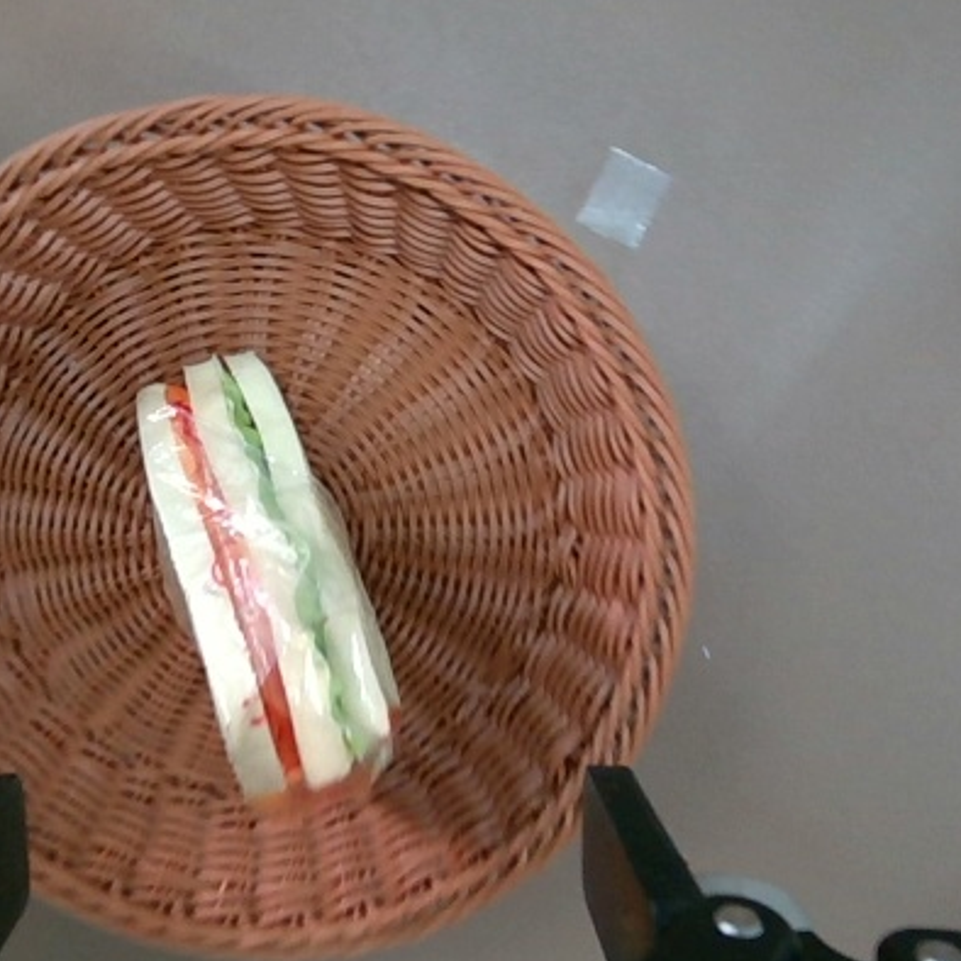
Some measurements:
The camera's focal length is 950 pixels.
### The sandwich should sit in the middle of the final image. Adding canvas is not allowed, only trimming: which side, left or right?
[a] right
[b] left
[a]

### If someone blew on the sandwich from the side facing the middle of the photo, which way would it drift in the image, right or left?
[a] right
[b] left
[b]

